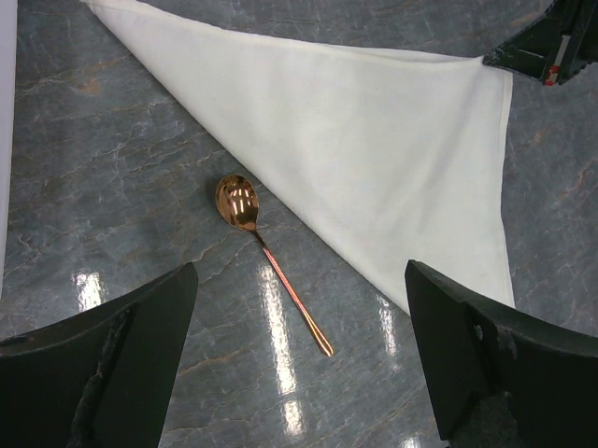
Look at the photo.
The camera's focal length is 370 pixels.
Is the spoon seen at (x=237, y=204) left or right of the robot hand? left
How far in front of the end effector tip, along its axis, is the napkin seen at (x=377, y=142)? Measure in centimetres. 26.1 centimetres
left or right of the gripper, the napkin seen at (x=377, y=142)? right
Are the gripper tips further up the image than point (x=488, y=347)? yes
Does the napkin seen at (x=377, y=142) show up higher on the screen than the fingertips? yes
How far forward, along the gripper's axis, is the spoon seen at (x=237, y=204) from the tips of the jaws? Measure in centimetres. 14.2 centimetres
